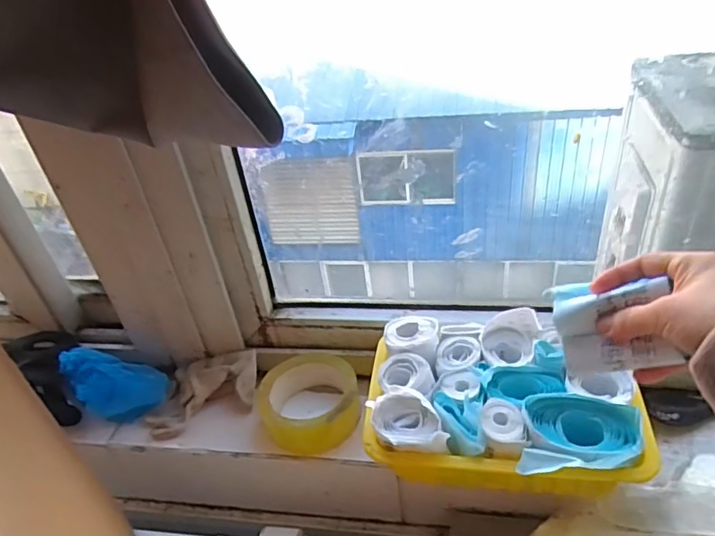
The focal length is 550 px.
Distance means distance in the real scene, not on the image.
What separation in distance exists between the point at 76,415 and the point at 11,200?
0.866ft

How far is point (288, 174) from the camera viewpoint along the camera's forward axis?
0.55 meters

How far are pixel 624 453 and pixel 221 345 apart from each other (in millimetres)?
447

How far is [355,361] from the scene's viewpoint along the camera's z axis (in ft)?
2.10

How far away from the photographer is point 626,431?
46.2 cm

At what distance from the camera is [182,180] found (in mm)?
536

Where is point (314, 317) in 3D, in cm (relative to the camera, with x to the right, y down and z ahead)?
(-5.0, 5.8, 64.6)

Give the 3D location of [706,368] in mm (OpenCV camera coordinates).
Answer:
(194, 56, 306)

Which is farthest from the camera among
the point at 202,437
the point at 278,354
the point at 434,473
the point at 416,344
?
the point at 278,354

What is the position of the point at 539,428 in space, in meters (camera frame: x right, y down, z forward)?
(0.161, 0.141, 0.485)

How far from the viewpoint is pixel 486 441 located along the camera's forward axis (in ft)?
1.59

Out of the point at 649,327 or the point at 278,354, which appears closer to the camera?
the point at 649,327

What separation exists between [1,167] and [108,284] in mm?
181

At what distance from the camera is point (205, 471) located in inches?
27.07

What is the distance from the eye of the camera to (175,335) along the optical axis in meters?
0.67

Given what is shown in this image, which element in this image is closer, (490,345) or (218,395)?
(490,345)

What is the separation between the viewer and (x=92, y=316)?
0.74m

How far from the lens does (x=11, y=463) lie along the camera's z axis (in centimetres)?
34.0

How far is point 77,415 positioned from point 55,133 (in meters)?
0.32

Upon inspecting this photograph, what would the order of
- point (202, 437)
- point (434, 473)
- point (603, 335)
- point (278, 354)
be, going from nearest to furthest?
point (603, 335)
point (434, 473)
point (202, 437)
point (278, 354)

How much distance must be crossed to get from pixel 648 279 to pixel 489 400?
0.615ft

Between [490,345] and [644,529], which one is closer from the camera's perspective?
[644,529]

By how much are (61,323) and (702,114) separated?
937 mm
